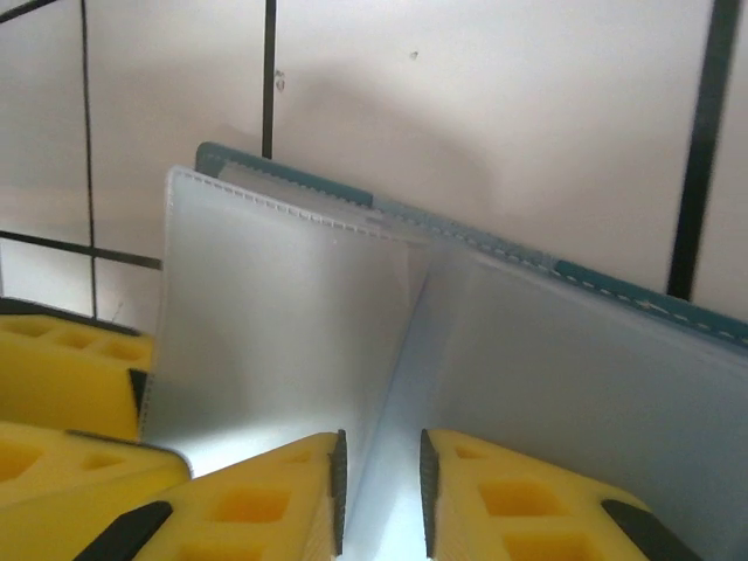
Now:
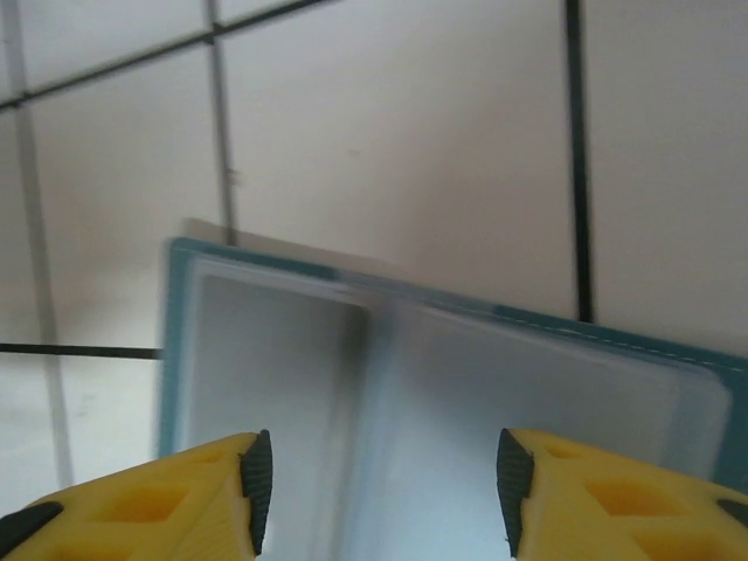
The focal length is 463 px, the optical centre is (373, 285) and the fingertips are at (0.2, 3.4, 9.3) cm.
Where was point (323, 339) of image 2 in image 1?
[359, 281]
